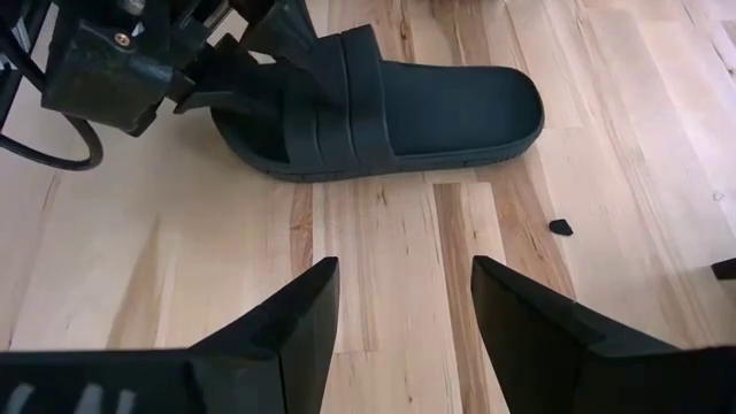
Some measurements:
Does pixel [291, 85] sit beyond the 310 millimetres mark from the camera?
No.
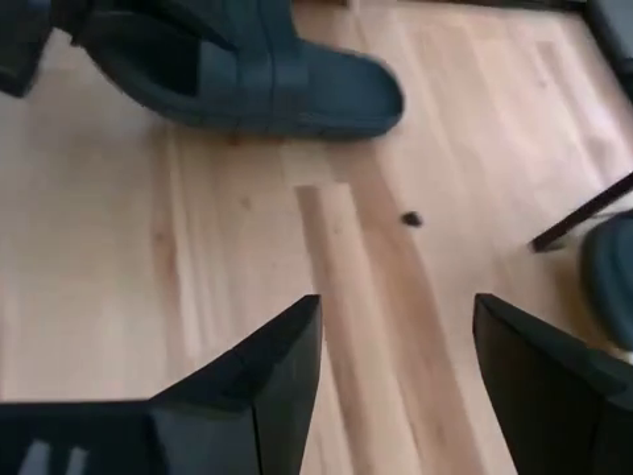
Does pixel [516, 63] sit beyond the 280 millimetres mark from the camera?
Yes.
